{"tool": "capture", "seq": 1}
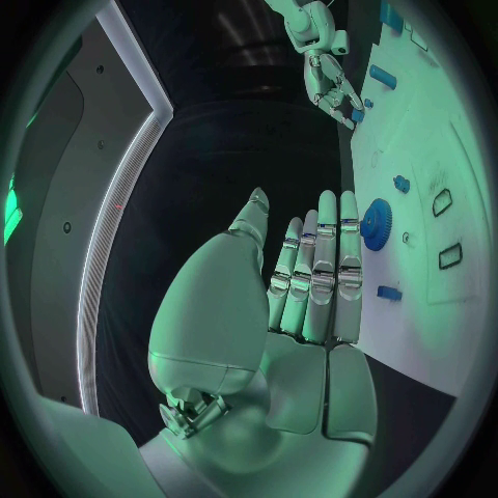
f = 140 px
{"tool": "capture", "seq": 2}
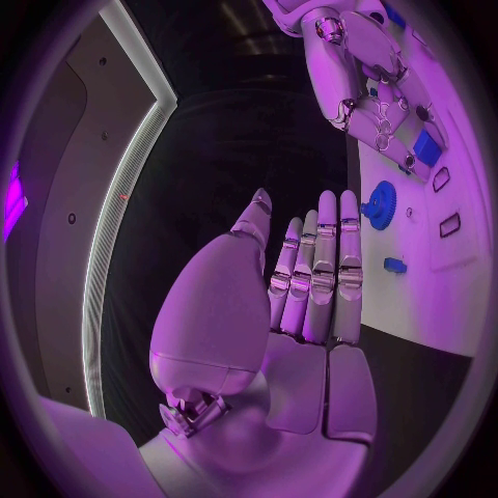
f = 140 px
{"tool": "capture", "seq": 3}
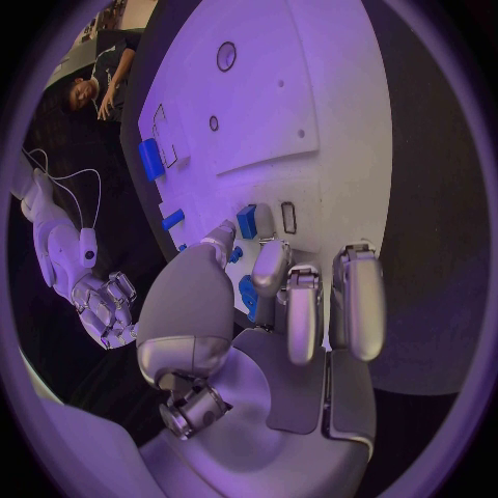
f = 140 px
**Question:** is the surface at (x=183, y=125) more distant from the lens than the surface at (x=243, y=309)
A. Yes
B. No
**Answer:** B

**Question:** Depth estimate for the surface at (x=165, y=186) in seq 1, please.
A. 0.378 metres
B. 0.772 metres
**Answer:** B

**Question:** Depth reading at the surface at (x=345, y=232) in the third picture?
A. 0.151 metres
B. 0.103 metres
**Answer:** B

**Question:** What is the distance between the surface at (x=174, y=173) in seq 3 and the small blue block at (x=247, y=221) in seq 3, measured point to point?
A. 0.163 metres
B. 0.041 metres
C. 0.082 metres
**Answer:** A

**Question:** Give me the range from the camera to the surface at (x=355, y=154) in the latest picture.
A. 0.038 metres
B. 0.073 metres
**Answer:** B

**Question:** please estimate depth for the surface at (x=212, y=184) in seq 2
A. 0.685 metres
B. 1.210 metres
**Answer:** A

